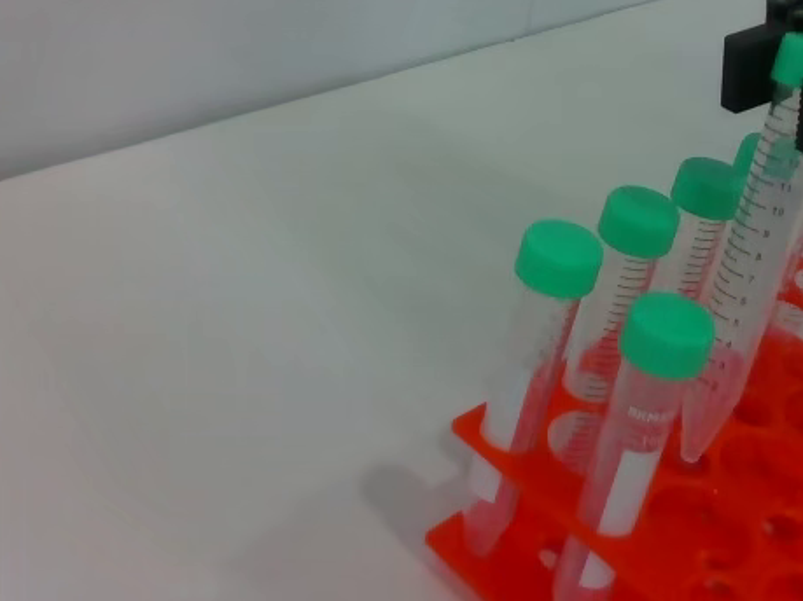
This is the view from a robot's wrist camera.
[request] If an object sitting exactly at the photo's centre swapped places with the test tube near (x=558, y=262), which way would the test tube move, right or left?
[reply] Left.
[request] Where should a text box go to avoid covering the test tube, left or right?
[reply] Left.
